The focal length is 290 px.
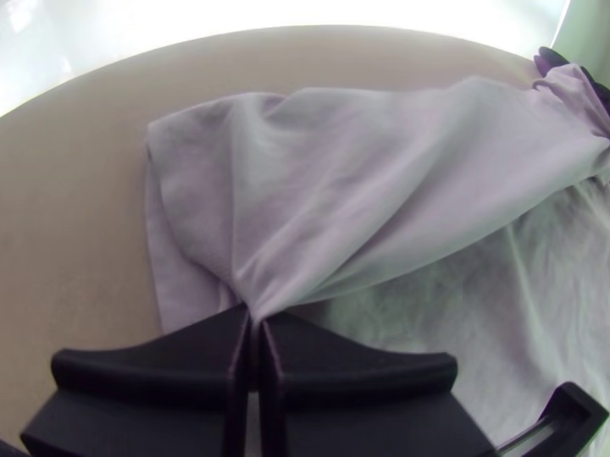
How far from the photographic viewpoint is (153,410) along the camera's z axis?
0.034 m

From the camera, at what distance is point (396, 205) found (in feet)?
0.432

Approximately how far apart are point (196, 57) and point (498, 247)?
271 millimetres

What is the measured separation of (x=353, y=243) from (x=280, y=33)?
0.247 metres

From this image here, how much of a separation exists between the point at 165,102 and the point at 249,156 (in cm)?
10.2

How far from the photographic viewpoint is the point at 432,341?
12.3 centimetres

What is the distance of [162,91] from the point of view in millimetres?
185

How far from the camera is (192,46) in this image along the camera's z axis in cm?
22.4

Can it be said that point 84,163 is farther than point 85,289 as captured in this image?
Yes

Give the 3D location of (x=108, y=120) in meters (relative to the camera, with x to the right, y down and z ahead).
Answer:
(-0.138, -0.081, 0.166)

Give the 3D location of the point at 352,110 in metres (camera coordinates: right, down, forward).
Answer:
(0.030, -0.069, 0.162)

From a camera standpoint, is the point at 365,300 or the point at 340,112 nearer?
the point at 365,300

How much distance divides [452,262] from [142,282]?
0.157m

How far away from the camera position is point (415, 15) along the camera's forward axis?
0.388m

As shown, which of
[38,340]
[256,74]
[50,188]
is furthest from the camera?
[256,74]

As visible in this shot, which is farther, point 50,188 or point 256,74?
point 256,74

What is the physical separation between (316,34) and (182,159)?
0.222m

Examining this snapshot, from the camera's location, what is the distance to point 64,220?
0.126 m

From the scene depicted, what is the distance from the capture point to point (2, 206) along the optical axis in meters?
0.121

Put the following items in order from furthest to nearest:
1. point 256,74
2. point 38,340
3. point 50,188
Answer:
point 256,74 → point 50,188 → point 38,340

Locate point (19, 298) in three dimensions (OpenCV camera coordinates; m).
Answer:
(-0.154, 0.039, 0.099)

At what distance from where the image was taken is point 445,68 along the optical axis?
263 millimetres

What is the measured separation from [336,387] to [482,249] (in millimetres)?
149
